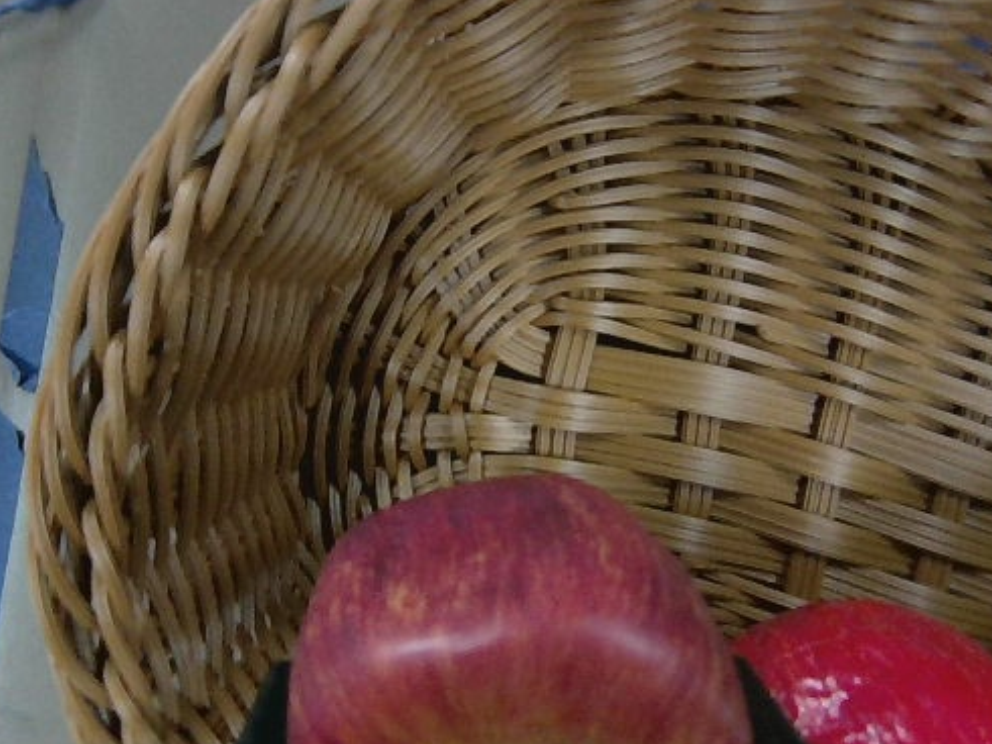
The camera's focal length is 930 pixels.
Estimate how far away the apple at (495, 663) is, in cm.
12.9
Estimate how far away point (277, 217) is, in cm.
16.4
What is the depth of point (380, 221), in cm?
19.6
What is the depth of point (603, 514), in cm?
13.4
